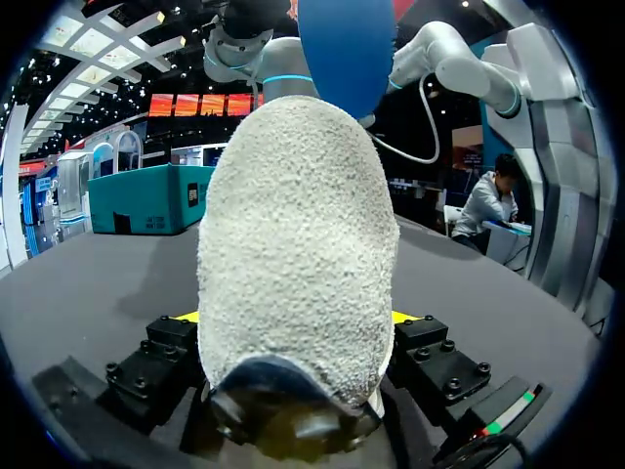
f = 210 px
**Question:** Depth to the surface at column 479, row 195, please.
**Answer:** Around 99.6 cm

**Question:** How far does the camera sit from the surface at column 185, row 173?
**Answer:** Around 38.1 cm

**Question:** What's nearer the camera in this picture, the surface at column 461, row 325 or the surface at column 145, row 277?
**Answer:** The surface at column 461, row 325

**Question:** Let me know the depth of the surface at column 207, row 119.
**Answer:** Around 458.8 cm

